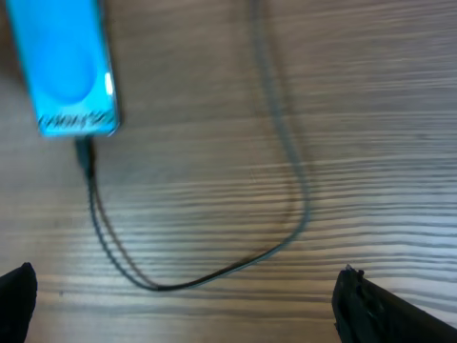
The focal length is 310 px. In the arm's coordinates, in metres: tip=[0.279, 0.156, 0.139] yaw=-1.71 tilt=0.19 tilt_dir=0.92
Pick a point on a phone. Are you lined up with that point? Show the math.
Phone: pixel (58, 25)
Spot straight below the gripper: (218, 151)
Offset right in the picture ≈ -0.115 m
Offset up in the picture ≈ 0.089 m
Picture right, in the arm's axes = (cos(yaw), sin(yaw)) = (cos(-1.71), sin(-1.71)) = (-0.139, -0.990)
Picture up, in the arm's axes = (-sin(yaw), cos(yaw)) = (0.990, -0.139)
Move = offset right * picture right + offset up * picture up = -0.115 * (-0.139, -0.990) + 0.089 * (0.990, -0.139) = (0.104, 0.101) m
Target = tip + move = (0.279, 0.156) + (0.104, 0.101) = (0.383, 0.257) m
Length of the move = sqrt(0.104^2 + 0.101^2) = 0.145 m
Lined up (within 0.02 m)? 0.145 >= 0.02, so no
